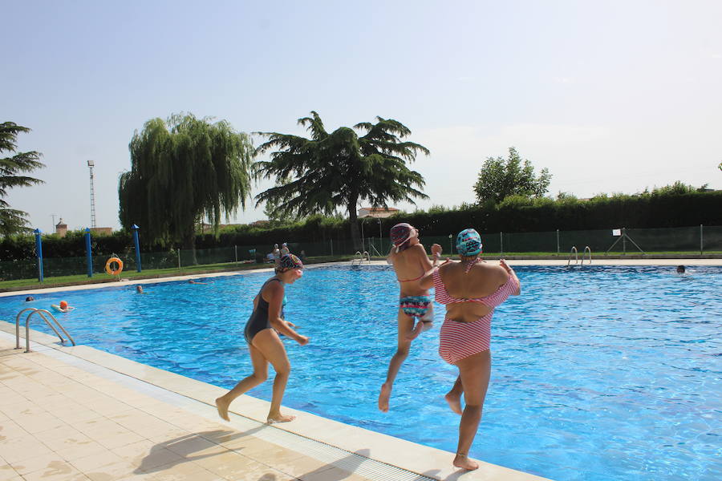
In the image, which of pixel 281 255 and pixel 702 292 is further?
pixel 702 292

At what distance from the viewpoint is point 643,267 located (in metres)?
20.4

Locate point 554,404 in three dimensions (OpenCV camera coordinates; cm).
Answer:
(227, 192, 610)

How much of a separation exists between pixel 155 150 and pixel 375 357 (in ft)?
91.6

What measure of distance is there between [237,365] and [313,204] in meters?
27.3

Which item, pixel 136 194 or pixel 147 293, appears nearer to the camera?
pixel 147 293

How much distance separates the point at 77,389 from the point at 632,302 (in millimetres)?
12159

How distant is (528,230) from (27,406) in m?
30.6

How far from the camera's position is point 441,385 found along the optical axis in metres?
7.06

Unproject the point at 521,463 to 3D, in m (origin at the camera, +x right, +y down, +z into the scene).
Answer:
(1.45, 2.03, 4.73)

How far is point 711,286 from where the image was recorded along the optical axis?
1486 cm

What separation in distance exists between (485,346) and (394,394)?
343 centimetres

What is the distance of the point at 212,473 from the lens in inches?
145

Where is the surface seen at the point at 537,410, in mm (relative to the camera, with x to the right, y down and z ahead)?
(2008, 1944, 5941)

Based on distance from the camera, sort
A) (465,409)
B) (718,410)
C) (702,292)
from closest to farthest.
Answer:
1. (465,409)
2. (718,410)
3. (702,292)

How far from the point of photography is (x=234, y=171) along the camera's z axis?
33.7 metres

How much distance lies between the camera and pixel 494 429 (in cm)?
549

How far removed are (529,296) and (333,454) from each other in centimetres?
1227

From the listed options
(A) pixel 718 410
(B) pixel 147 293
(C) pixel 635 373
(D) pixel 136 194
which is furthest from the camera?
(D) pixel 136 194

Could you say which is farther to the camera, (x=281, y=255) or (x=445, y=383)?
(x=445, y=383)

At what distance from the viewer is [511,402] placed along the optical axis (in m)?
6.25

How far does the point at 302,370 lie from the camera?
822cm

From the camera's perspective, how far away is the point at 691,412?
5.62m
